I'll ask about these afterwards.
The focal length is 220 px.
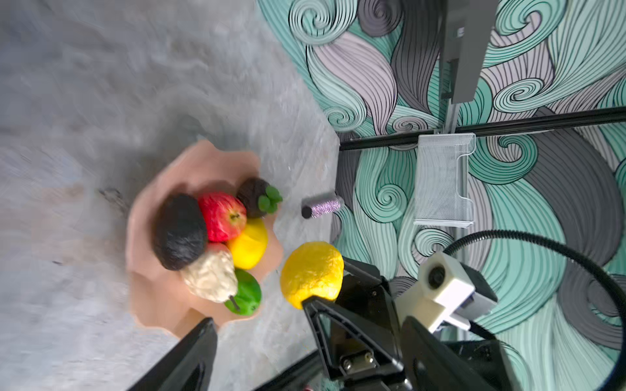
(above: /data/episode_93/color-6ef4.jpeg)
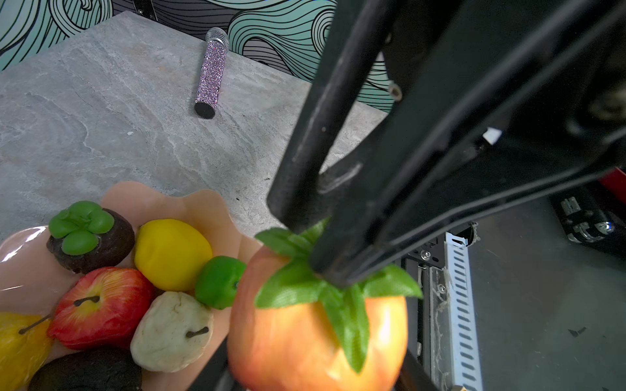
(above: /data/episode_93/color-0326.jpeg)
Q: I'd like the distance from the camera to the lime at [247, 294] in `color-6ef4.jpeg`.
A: Approximately 0.304m.
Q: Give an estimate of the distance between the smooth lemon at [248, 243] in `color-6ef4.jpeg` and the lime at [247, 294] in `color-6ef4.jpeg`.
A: Approximately 0.067m.
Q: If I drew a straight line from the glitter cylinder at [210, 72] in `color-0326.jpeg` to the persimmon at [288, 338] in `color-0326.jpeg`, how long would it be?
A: Approximately 0.488m.
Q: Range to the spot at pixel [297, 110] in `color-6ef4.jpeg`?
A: Approximately 0.588m.
